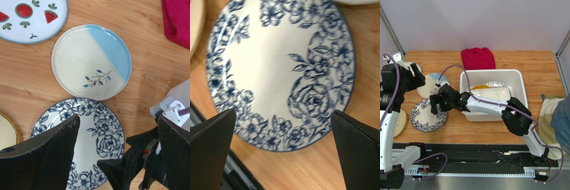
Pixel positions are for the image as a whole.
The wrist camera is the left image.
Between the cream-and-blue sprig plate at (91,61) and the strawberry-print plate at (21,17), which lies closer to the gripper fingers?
cream-and-blue sprig plate
